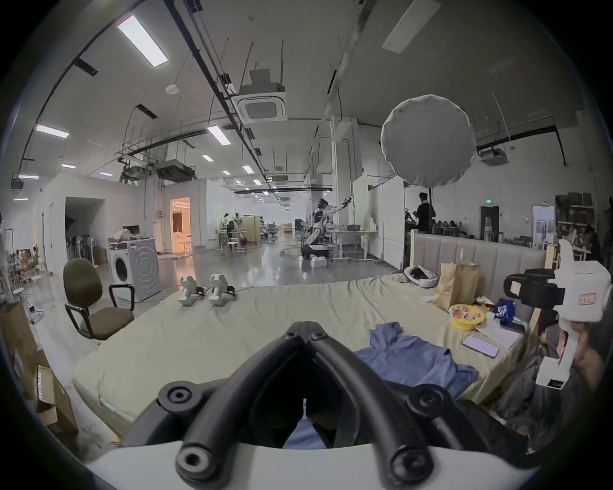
Prompt: what depth is the point at (462, 269) at
Report lengths in m.
Response: Roughly 0.68 m.

Prompt: Answer this for the image: the point at (324, 102) closer to the camera than the point at (329, 276)? Yes or no?
Response: No.

Prompt: Which is nearer to the camera, would you say: the point at (315, 191) or the point at (419, 381)?
Response: The point at (419, 381).

Prompt: How far would I have to move to get from the point at (324, 102) to the point at (329, 276) in a straight line, in m?
Response: Roughly 5.62 m.

Prompt: Estimate depth: the point at (366, 330). Report lengths in m.
Response: Roughly 0.68 m.

Prompt: How much distance lies between the point at (346, 166) and the point at (315, 191), point to point, in m?
Response: Roughly 1.82 m.

Prompt: What's the distance from my viewpoint to the point at (346, 166), in m?
Response: Roughly 6.14 m.

